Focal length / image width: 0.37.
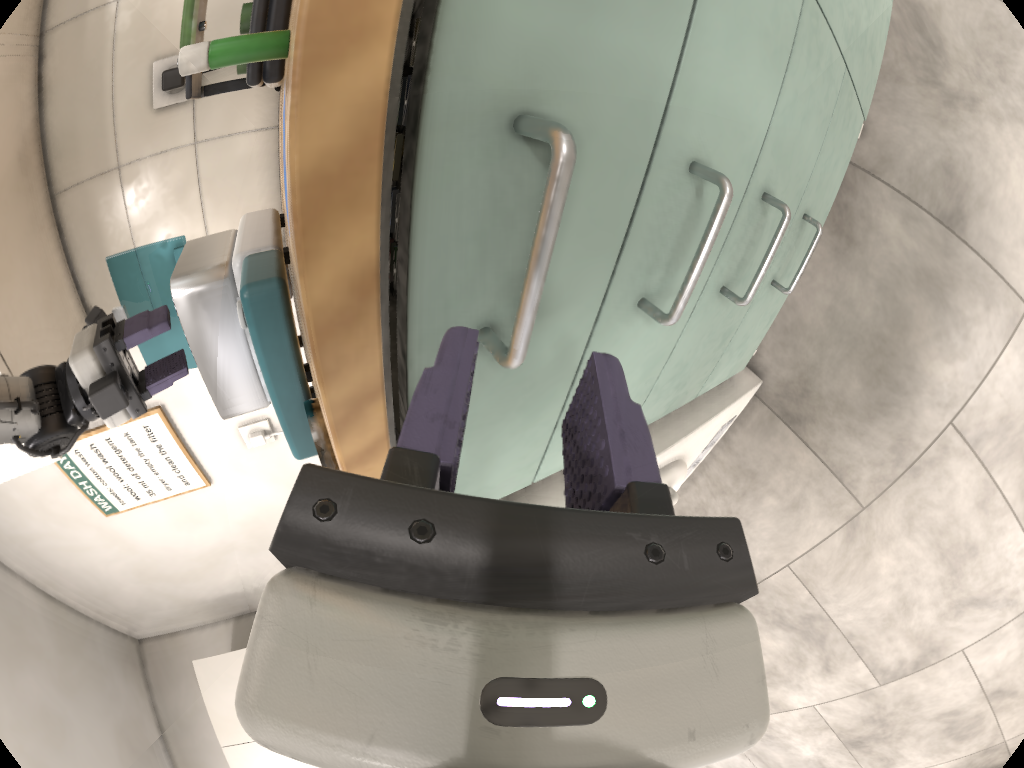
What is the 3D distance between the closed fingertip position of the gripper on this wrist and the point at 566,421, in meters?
0.02

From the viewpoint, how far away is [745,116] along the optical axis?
0.20 metres

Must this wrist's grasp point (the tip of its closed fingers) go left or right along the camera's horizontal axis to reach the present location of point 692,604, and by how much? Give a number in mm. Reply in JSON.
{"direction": "right", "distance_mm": 30}

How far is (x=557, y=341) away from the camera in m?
0.27

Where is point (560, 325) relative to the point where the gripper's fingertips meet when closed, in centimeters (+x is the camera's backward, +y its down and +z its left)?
(-12.6, -4.0, -2.9)

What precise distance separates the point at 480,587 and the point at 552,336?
21.9 cm

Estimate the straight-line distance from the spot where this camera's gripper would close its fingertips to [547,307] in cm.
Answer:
11.7

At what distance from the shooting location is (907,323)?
441 millimetres

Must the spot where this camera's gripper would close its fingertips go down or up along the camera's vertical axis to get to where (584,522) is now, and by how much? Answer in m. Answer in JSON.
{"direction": "down", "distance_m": 0.027}

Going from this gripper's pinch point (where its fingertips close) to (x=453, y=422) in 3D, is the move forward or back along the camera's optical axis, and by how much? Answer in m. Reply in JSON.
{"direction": "back", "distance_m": 0.044}

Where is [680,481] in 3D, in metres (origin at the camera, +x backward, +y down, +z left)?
(-0.686, 0.196, -0.339)

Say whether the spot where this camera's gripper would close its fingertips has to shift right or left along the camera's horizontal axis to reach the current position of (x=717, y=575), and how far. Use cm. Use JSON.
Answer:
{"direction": "right", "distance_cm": 3.6}

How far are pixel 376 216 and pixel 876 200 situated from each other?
34.86 inches

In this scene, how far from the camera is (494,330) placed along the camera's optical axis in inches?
8.84

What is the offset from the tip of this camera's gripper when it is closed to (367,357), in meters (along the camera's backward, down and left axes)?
(-0.015, -0.010, 0.064)

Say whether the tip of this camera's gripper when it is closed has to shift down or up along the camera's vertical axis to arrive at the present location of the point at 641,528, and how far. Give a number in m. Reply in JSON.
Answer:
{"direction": "down", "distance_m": 0.029}

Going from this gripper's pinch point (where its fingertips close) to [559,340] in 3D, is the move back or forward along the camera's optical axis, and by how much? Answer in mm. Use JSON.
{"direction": "forward", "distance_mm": 137}

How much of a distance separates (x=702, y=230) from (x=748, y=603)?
3.975 ft

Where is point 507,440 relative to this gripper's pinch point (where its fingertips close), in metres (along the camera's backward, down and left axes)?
(-0.193, 0.050, 0.008)

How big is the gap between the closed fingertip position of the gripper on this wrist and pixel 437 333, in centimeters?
8.7
